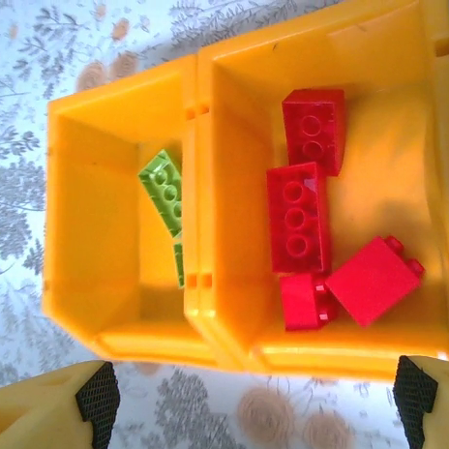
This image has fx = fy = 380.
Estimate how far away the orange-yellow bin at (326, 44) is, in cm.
20.0
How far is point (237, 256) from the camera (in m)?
0.202
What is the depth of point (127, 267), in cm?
29.3
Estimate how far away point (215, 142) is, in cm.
19.2
